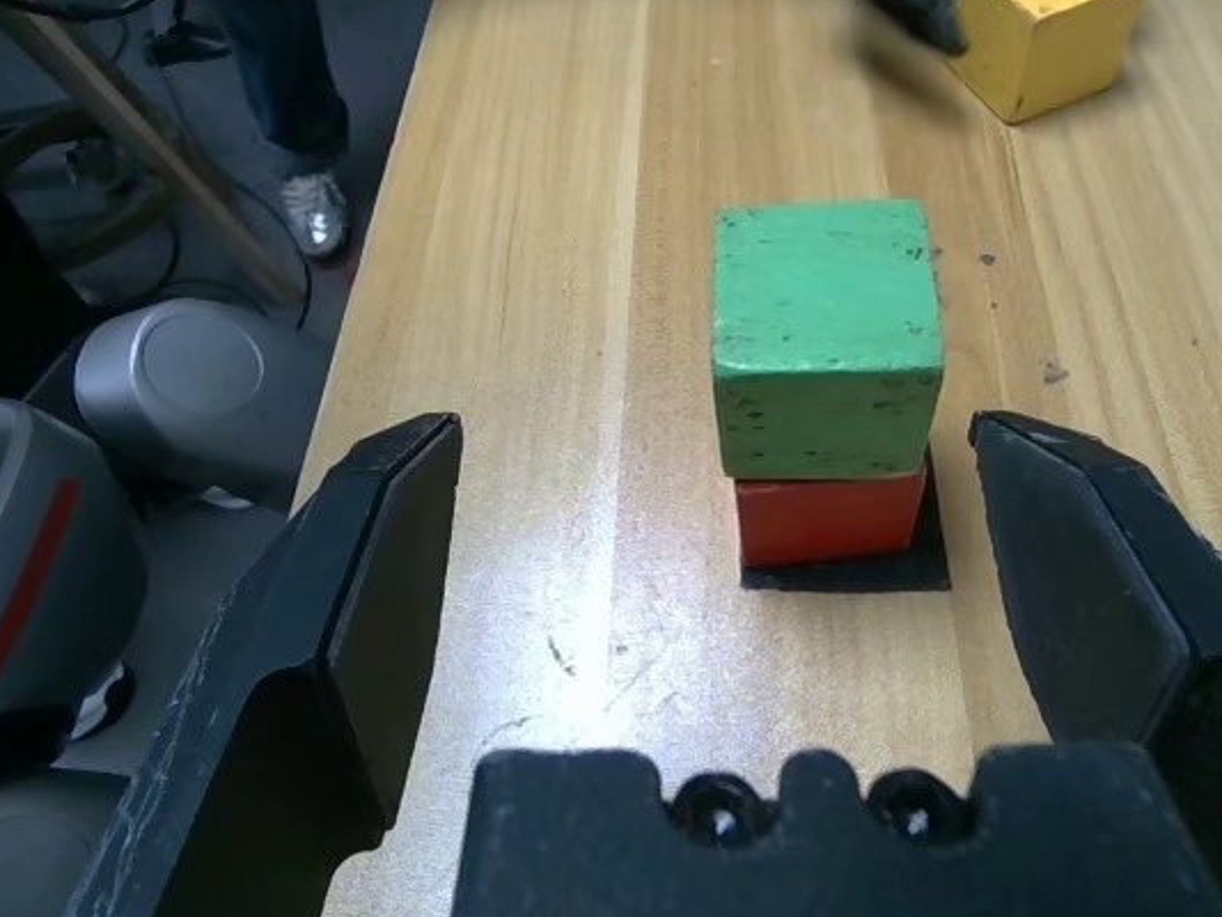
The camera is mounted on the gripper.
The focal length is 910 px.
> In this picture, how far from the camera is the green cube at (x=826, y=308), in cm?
15.6 centimeters
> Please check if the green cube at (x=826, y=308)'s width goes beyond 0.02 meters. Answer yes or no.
yes
